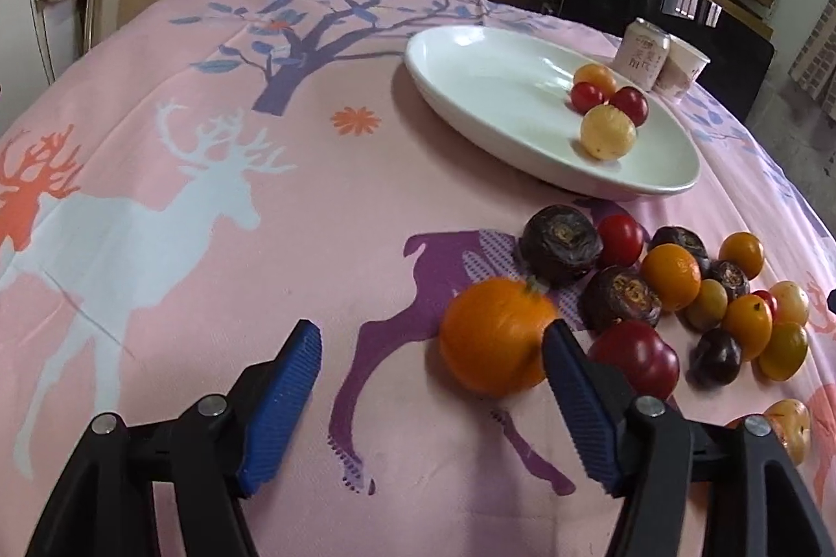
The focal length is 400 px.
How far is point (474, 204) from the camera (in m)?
0.22
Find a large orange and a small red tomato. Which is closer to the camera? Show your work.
Large orange: pixel (493, 328), depth ≈ 12.8 cm
Small red tomato: pixel (630, 100), depth ≈ 31.5 cm
Compare the depths: 12.8 < 31.5
Answer: large orange
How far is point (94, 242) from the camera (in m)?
0.14
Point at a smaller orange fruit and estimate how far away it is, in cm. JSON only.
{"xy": [669, 266], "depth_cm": 18.1}
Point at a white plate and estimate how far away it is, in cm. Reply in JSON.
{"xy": [500, 85], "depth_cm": 33.3}
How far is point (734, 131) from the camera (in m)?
0.45
